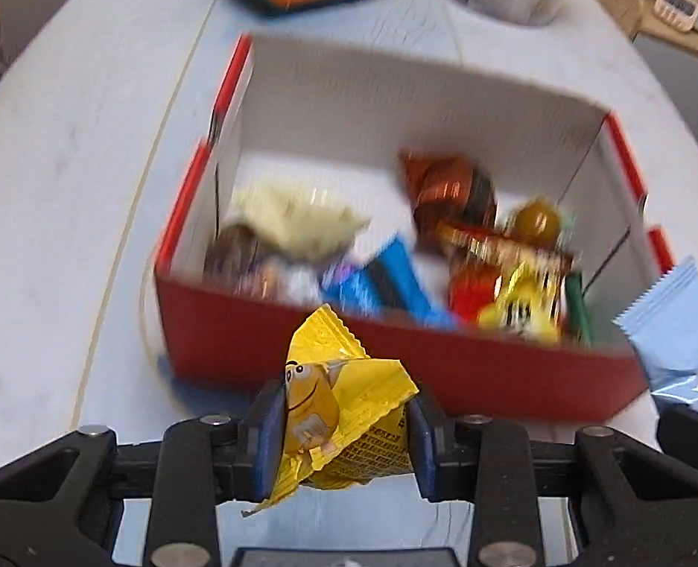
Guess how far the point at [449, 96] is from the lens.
~384 millimetres.
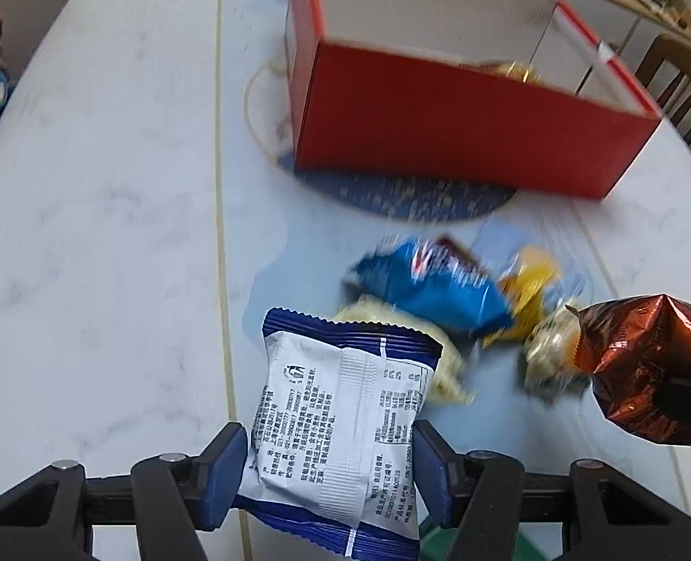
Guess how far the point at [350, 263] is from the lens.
~306 millimetres.
